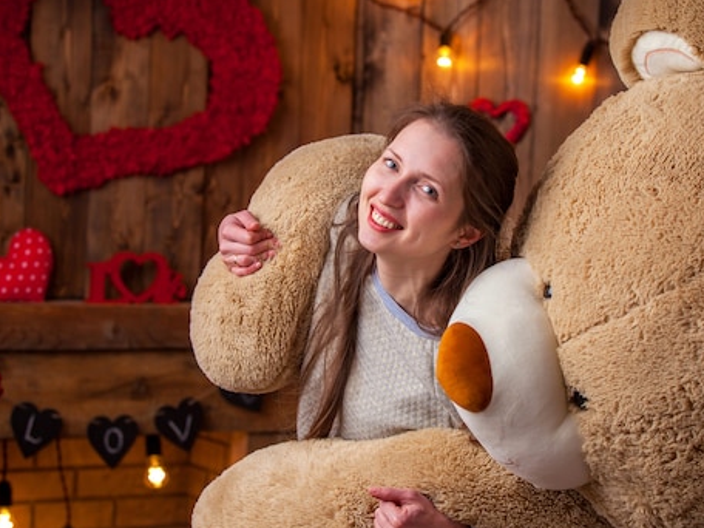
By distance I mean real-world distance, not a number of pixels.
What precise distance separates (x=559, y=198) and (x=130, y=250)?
1843 mm

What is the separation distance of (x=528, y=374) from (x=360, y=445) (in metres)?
0.28

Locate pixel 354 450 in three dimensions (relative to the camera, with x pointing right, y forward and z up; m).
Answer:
(0.00, 1.13, -0.21)

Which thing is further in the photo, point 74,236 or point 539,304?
point 74,236

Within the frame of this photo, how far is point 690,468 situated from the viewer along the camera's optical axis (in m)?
0.89

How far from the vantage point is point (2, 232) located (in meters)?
2.55

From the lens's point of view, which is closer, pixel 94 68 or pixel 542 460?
pixel 542 460

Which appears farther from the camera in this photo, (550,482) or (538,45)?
(538,45)

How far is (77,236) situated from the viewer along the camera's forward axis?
263 centimetres

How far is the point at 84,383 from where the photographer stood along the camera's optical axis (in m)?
2.41

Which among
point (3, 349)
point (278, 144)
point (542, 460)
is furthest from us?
point (278, 144)

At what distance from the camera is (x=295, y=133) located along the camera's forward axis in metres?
2.83

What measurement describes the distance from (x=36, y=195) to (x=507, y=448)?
6.32ft

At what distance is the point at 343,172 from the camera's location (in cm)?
126

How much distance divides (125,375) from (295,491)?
4.70ft

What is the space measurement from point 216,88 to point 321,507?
5.98 ft

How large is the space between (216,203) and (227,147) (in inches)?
6.2

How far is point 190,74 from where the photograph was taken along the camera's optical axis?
8.89ft

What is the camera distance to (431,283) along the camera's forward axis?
46.1 inches

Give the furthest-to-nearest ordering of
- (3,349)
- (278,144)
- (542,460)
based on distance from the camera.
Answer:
(278,144)
(3,349)
(542,460)

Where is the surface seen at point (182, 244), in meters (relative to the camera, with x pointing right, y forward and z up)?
(-0.47, 2.72, 0.05)

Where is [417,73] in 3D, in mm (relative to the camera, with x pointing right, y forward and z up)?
(194, 2912, 565)

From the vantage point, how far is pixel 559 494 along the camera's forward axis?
1031 millimetres
